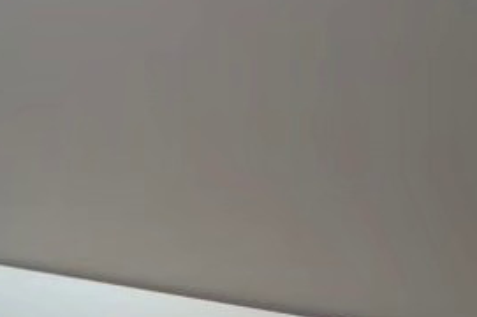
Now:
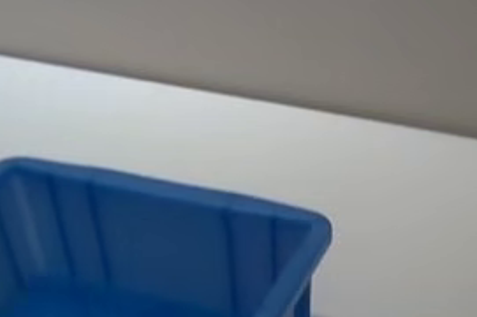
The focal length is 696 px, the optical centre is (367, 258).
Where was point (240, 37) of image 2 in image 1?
[253, 255]
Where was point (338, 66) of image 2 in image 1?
[342, 279]
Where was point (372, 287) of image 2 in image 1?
out of view
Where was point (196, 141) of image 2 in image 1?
out of view
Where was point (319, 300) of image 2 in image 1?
out of view
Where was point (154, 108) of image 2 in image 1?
out of view
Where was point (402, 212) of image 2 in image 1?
out of view
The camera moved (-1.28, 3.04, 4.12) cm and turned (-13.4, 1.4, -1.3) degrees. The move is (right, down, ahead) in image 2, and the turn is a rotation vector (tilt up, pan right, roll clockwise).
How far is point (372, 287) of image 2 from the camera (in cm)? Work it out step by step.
Same point in image 1: out of view, so can't triangulate
Estimated depth ≈ 39.8 cm
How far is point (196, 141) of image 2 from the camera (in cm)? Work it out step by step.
Same point in image 1: out of view, so can't triangulate
Estimated depth ≈ 52.2 cm
